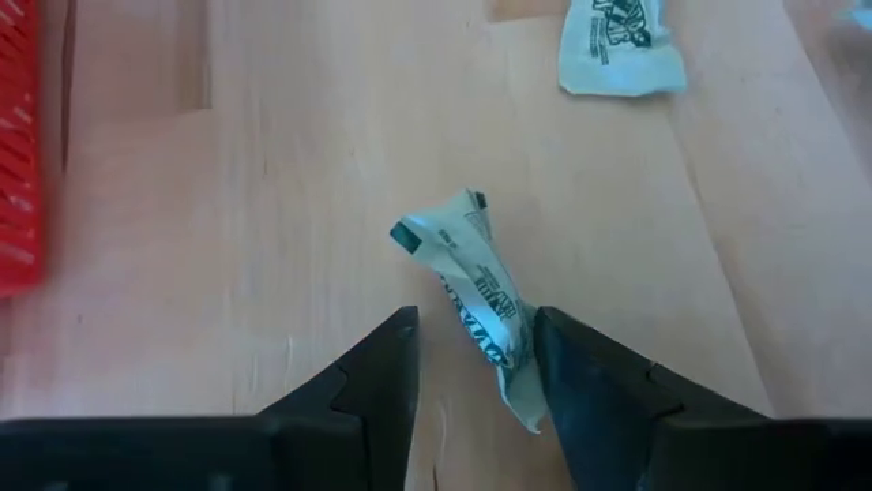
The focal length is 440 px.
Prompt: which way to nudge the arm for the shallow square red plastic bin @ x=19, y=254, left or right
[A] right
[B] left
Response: B

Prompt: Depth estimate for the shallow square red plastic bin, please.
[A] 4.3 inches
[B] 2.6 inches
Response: A

